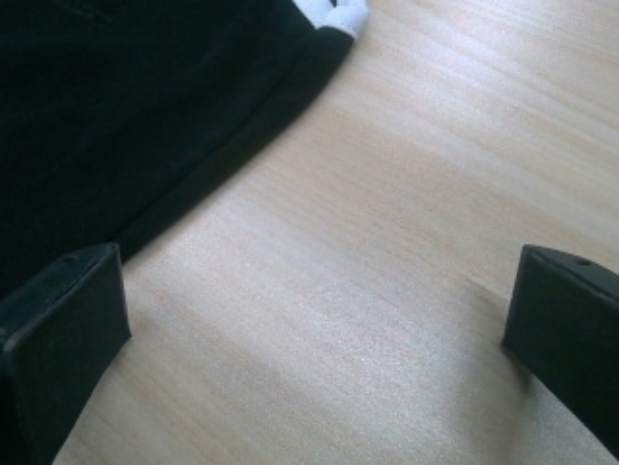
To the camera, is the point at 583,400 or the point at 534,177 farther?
the point at 534,177

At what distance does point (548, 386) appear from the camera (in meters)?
0.080

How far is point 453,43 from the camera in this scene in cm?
15.6

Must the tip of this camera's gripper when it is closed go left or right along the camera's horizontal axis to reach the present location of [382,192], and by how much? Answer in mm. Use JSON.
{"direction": "right", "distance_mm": 21}

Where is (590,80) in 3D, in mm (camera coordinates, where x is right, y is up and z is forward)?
(96, 52, 151)

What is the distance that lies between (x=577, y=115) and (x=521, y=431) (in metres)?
0.102

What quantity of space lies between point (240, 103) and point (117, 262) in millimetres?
75

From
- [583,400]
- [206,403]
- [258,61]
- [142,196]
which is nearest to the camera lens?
[583,400]

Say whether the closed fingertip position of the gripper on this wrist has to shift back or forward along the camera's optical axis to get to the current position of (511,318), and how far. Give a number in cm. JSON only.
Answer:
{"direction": "back", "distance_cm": 2.3}

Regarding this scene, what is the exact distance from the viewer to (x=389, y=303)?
11.1cm

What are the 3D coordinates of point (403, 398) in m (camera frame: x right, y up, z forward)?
(0.022, -0.039, 0.101)

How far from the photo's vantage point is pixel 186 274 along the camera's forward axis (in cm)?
11.0

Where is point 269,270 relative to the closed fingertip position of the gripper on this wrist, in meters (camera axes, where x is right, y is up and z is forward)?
(-0.010, -0.004, 0.000)

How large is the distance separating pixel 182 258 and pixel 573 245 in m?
0.108

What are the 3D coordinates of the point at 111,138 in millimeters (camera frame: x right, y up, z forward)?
(-61, 29, 124)

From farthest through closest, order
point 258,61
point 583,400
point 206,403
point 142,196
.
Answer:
point 258,61 → point 142,196 → point 206,403 → point 583,400

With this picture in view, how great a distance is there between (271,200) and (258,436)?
0.204 feet

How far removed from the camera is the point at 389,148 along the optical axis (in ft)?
0.436

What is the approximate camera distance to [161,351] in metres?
0.101

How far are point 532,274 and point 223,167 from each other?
0.085 m

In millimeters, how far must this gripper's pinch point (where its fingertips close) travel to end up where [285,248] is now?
7

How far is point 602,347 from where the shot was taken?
0.068 metres

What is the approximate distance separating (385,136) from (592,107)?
0.234ft

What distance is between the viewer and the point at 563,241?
123 mm

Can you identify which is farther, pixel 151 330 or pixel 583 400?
pixel 151 330

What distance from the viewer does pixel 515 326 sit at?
93mm

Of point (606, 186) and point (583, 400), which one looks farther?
point (606, 186)
